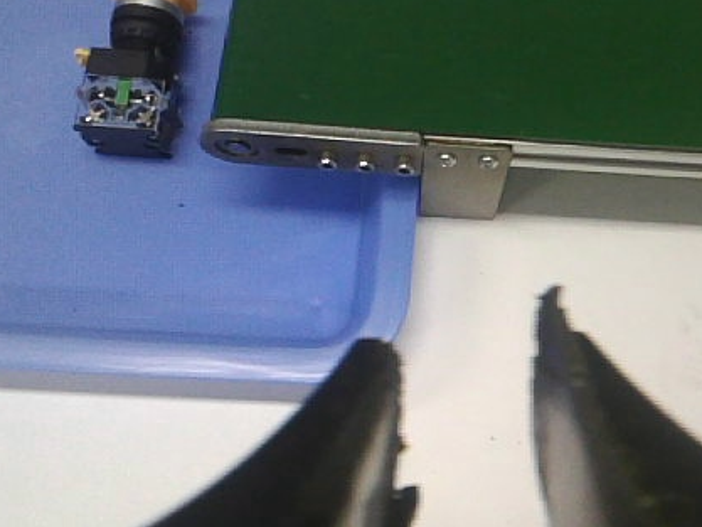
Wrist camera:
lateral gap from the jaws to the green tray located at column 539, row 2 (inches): 1.2 right
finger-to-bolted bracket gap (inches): 8.1
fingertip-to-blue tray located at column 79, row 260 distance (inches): 10.8
